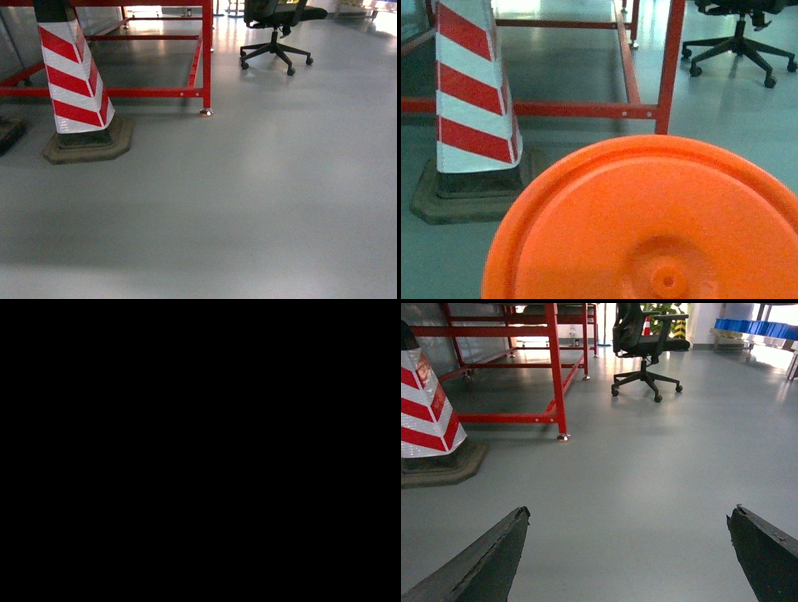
- From this vantage point, how far off is the orange disc seen at (670, 281) in cm? A rough figure will do. Reply in plain English.
- The camera sees the orange disc seen at (670, 281) at a depth of 6 centimetres.
- Between the point at (619, 123) and the orange disc seen at (670, 281), what's the distance in cm? A rough figure will do. Reply in plain English.
- A straight line from the point at (619, 123) to the orange disc seen at (670, 281) would be 152 centimetres long.
- Estimate depth: the point at (619, 123). [cm] A rough figure will do. Reply in plain English.
- The range from the camera to the point at (619, 123) is 157 centimetres.
- Does the point at (747, 89) fall at a range of less than 90 centimetres from the camera? Yes or no?
- No
